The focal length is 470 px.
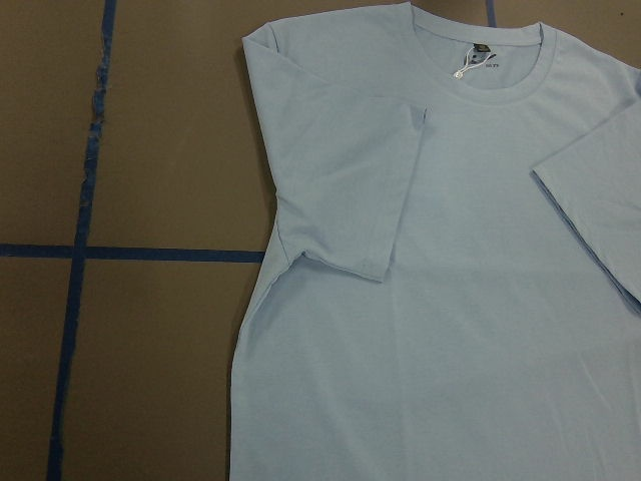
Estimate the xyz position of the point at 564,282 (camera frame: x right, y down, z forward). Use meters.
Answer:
(0.233, 0.037, 0.447)

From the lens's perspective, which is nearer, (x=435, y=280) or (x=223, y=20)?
(x=435, y=280)

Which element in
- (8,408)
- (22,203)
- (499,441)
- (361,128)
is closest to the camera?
(8,408)

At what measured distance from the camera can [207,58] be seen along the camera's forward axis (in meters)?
0.435

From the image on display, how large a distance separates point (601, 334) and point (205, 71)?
44.5 cm

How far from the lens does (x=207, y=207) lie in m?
0.398

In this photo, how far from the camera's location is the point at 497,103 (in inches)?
19.33

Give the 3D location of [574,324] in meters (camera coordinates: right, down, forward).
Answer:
(0.238, 0.076, 0.437)

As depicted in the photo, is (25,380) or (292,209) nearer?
(25,380)

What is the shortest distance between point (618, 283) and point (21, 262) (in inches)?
20.99

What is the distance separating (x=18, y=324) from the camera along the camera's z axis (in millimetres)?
344

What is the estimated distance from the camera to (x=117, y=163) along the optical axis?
0.391 m

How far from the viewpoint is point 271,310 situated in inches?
15.07

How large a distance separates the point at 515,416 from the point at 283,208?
0.883 feet

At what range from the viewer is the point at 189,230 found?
389 millimetres

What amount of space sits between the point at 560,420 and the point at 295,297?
0.258 metres

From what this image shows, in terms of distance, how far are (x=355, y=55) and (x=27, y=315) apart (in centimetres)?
37.3

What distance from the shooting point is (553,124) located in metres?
0.499

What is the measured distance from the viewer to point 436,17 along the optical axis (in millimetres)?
506

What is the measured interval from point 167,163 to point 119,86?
0.274 ft

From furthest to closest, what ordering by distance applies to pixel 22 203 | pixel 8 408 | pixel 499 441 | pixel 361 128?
pixel 361 128
pixel 499 441
pixel 22 203
pixel 8 408

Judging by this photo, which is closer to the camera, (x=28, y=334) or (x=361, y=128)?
(x=28, y=334)

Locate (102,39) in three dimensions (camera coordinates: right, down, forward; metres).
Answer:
(-0.196, -0.183, 0.418)
